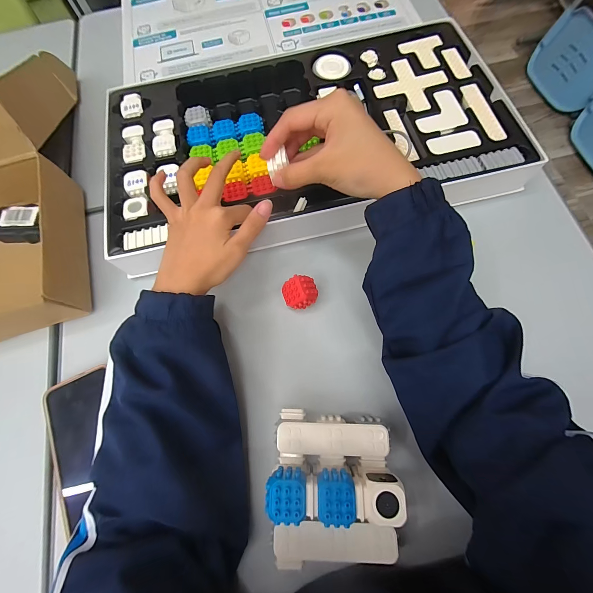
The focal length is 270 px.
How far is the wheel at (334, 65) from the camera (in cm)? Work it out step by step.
Opposite edges: (312, 67), (351, 67)
Actual size ~ 5.9 cm
Size in the image = 351 - 312 = 39 px
Depth = focal length * actual size / size in the image = 270 * 5.9 / 39 = 40.8 cm
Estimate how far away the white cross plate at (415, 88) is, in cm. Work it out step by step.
Opposite edges: (373, 87), (431, 108)
Actual size ~ 8.8 cm
Size in the image = sqrt((431 - 373)**2 + (108 - 87)**2) = 62 px
Depth = focal length * actual size / size in the image = 270 * 8.8 / 62 = 38.3 cm
